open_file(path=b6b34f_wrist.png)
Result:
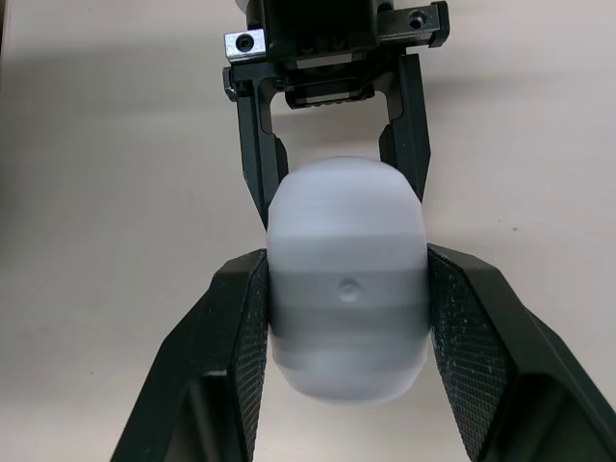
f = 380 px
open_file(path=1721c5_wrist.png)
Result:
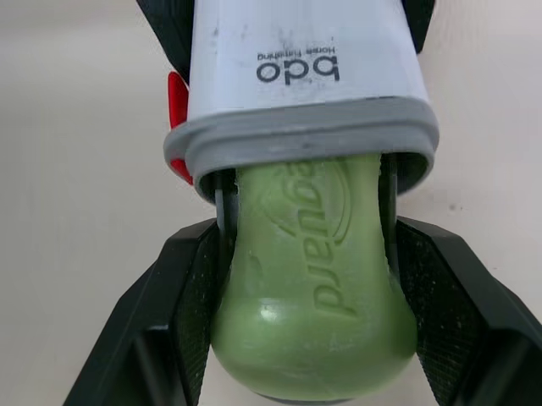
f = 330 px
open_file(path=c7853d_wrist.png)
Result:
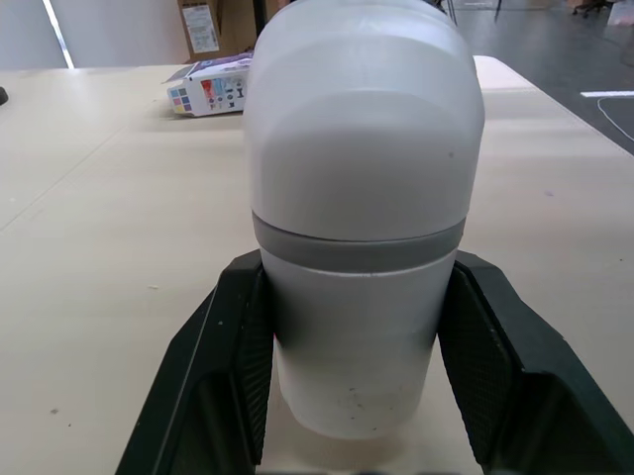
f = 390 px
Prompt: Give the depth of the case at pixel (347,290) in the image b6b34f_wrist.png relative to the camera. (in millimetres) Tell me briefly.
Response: About 85 millimetres from the camera.

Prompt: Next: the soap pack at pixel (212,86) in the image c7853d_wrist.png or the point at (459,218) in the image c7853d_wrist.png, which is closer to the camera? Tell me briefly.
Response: The point at (459,218) in the image c7853d_wrist.png is closest.

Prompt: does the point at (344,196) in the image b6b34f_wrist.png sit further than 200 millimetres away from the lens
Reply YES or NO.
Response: NO

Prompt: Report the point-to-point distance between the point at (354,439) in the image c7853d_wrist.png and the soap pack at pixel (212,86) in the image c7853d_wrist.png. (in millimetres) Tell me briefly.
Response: I'd say 322 millimetres.

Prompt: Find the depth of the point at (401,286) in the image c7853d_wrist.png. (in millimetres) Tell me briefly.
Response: Depth: 69 millimetres.

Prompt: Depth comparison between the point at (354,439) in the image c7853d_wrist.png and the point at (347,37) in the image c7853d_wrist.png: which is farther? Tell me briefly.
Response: The point at (354,439) in the image c7853d_wrist.png is further away.

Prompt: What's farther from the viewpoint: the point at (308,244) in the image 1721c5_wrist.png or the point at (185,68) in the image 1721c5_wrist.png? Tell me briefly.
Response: I'd go with the point at (185,68) in the image 1721c5_wrist.png.

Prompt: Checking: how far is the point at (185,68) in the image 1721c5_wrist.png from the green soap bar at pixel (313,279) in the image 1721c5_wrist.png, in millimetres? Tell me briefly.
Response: 74 millimetres or so.

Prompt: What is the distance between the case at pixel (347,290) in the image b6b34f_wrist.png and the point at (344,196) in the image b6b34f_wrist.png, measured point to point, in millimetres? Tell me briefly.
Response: Straight line: 22 millimetres.

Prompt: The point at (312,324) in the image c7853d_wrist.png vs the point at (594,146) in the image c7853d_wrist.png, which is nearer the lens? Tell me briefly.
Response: The point at (312,324) in the image c7853d_wrist.png is nearer.

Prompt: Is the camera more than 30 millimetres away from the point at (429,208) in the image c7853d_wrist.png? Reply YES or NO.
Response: YES

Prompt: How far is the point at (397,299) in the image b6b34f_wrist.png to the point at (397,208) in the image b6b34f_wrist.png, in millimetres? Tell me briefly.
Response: The distance is about 21 millimetres.

